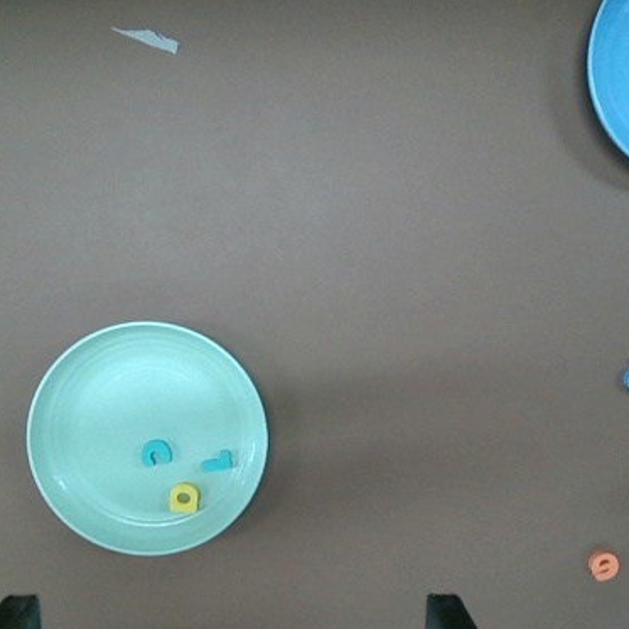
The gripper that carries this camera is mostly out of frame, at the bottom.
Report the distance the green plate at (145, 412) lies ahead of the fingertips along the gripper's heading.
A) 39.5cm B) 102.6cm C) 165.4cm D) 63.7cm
A
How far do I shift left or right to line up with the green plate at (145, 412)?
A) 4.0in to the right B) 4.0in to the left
B
